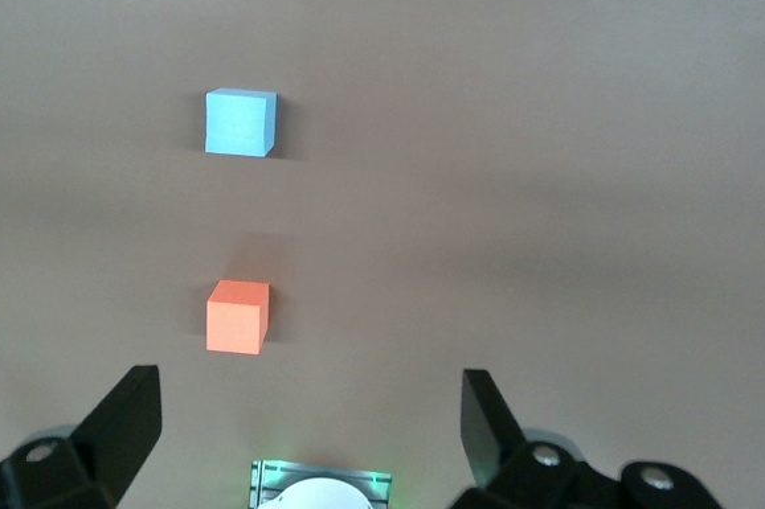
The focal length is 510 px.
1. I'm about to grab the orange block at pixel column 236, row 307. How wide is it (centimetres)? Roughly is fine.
7
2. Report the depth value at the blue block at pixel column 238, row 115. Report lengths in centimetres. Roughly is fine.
51
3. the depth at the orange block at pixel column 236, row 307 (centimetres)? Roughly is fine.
57
